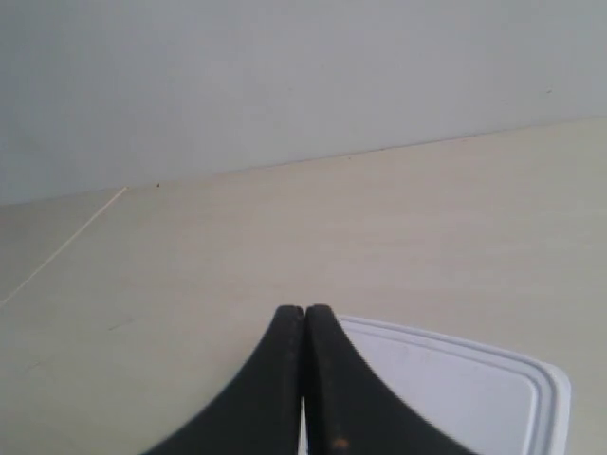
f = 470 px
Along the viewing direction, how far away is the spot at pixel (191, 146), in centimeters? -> about 81.4 centimeters
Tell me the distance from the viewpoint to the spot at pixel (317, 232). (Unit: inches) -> about 23.1 inches
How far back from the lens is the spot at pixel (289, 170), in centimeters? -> about 76.8 centimeters
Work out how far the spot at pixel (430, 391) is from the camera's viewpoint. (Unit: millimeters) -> about 355 millimeters
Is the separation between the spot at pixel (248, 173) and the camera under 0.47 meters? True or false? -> false
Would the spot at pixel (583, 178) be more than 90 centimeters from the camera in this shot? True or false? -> false
